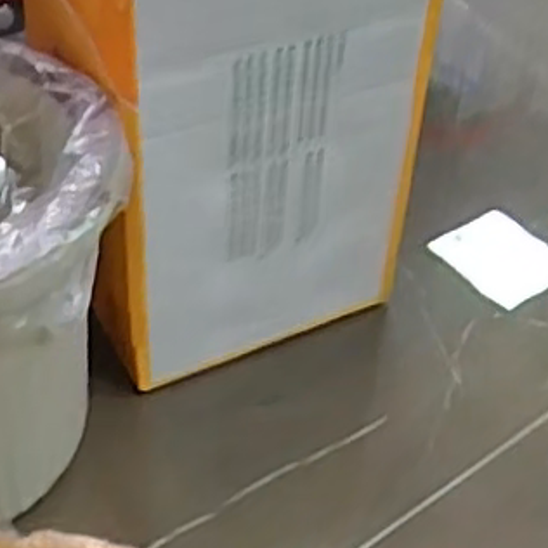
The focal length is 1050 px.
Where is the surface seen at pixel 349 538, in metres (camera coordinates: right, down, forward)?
(0.052, 0.184, 0.759)

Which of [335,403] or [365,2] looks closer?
[365,2]

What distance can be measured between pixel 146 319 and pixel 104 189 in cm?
22.3

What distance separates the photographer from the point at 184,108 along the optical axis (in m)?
0.660

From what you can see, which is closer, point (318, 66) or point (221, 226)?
point (318, 66)

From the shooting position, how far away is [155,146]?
0.676 m

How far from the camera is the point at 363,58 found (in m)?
0.697

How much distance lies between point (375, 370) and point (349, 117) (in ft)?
0.750

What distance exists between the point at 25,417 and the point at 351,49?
31.6cm

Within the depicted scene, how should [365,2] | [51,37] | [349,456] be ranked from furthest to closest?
[349,456] → [51,37] → [365,2]

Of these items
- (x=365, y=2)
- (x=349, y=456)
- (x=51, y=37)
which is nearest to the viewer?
(x=365, y=2)

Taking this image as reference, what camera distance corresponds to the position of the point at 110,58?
2.054 ft

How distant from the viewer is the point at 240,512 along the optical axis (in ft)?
2.489

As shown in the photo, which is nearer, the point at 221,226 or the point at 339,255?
the point at 221,226

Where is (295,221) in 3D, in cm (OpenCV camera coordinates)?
(1.6, -3.9, 78.1)

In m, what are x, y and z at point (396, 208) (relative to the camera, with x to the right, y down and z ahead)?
(0.094, -0.051, 0.822)

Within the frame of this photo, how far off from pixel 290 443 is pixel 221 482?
62 millimetres

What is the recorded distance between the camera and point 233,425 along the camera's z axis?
820 millimetres

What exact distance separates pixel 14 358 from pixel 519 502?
15.14 inches

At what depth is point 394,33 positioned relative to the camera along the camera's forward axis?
69.0 centimetres

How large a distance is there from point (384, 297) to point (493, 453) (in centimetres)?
16.1

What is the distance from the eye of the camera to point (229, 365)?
2.801 feet

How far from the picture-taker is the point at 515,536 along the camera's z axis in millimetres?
770
